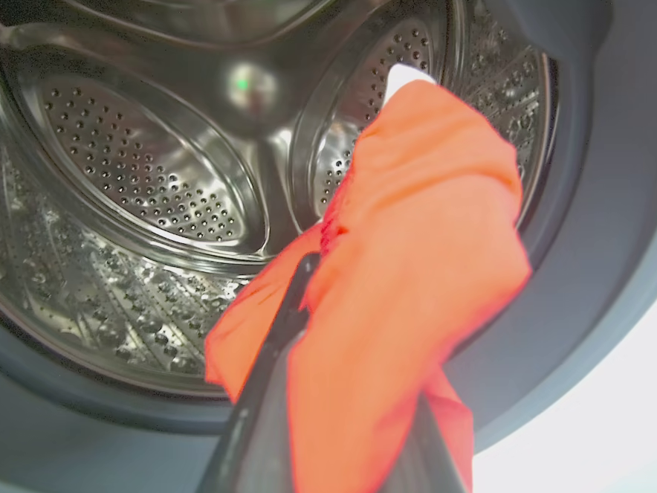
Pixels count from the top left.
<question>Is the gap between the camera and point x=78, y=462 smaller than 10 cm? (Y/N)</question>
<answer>N</answer>
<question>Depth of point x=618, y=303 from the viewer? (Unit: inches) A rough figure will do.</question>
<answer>7 in</answer>
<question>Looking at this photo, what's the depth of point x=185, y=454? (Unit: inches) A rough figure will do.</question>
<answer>9 in</answer>
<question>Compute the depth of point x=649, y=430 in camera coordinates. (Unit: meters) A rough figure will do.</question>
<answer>0.23 m</answer>
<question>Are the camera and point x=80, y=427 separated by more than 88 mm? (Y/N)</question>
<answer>Y</answer>
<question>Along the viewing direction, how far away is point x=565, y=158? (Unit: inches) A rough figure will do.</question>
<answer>8 in</answer>
